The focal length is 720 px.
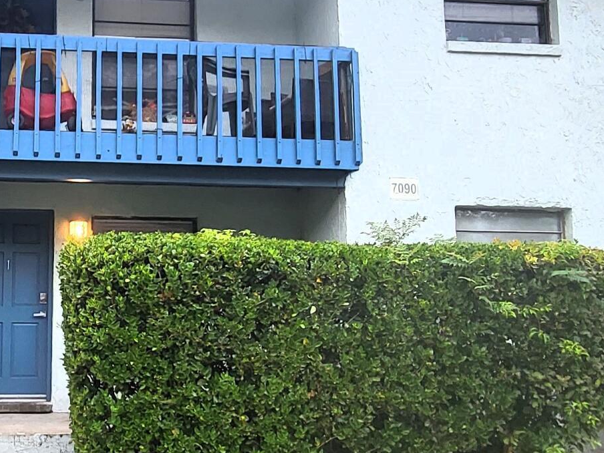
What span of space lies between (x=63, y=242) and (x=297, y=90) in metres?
2.60

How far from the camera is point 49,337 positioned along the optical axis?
6.56 m

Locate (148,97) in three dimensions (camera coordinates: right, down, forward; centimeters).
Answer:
(-147, -122, 673)

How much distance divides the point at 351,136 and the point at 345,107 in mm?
279

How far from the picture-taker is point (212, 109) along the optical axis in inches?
260

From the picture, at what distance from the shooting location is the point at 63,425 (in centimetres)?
534

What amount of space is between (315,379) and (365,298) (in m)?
0.57

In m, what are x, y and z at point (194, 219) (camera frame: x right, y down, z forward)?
(-1.13, -0.07, 7.36)

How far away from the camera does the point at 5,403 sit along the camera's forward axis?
6250 millimetres

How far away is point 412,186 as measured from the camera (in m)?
6.98

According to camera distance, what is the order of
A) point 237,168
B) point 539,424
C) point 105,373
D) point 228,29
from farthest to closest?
point 228,29 → point 237,168 → point 539,424 → point 105,373

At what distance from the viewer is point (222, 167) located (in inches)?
245

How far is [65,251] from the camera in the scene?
4.26 m

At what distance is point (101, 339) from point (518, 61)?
16.8 feet

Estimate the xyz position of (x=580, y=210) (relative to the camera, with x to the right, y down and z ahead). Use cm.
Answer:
(229, -15, 752)

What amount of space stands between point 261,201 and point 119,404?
3927 millimetres

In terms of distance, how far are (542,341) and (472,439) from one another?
0.74 meters

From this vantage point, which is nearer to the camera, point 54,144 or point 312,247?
point 312,247

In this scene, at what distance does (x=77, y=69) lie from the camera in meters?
5.95

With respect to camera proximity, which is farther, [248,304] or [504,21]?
[504,21]

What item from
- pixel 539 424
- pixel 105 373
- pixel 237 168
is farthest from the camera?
pixel 237 168

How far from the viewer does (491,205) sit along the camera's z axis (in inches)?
285
